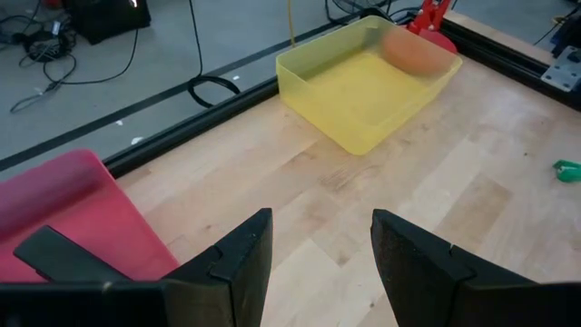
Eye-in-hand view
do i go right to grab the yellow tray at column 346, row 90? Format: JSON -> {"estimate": true}
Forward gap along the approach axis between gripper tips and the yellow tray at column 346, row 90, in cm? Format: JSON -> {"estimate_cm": 41.8}
